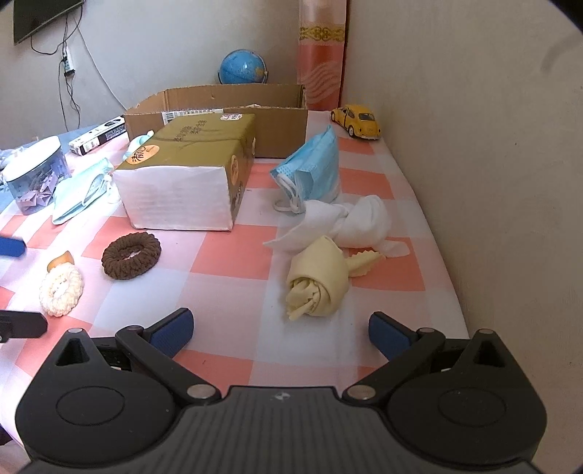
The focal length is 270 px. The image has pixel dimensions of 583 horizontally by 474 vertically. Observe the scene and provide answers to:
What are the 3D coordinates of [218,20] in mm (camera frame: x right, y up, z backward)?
(-298, 1045, -882)

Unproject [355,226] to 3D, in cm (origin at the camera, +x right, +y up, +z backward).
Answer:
(4.7, 1.6, -17.5)

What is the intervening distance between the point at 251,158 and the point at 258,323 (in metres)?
0.18

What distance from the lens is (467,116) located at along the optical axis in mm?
165

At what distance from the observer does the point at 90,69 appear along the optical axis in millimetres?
965

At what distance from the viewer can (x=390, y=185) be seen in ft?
0.91

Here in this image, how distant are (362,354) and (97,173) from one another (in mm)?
294

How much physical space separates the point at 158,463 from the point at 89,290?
18.2 cm

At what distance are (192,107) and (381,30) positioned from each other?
1.212 feet

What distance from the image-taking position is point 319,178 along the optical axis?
7.78 inches

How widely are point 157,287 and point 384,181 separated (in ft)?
0.82

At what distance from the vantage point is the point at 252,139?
0.860ft

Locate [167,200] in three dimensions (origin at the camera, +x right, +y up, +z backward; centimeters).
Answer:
(-8.9, 3.7, -19.2)

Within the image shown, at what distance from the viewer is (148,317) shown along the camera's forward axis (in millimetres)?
153

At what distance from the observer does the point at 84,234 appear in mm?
209

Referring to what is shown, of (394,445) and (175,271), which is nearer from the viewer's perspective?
(394,445)

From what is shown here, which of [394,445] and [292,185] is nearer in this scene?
[394,445]

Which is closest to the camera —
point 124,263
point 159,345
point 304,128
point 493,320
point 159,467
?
point 159,467

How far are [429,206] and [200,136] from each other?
0.22 metres

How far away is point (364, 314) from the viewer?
6.25 inches

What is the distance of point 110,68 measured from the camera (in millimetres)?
986

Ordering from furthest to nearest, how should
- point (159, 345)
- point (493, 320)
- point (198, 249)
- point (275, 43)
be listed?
point (275, 43) → point (198, 249) → point (493, 320) → point (159, 345)

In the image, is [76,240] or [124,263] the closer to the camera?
[124,263]
